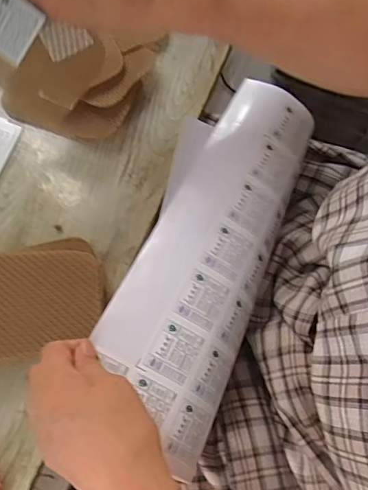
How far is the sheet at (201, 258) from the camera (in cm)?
39.2
